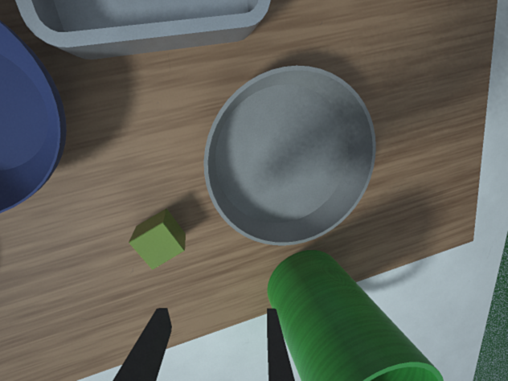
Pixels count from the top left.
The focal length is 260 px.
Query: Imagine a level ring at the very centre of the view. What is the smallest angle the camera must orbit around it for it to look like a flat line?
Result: 68°
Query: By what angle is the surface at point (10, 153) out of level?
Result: 0°
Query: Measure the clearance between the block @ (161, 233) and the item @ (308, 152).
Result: 0.03 m
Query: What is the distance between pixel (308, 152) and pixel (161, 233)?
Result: 0.12 m
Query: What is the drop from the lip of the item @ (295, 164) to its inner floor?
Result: 0.02 m
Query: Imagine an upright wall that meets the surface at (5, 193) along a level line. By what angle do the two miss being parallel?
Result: 35°
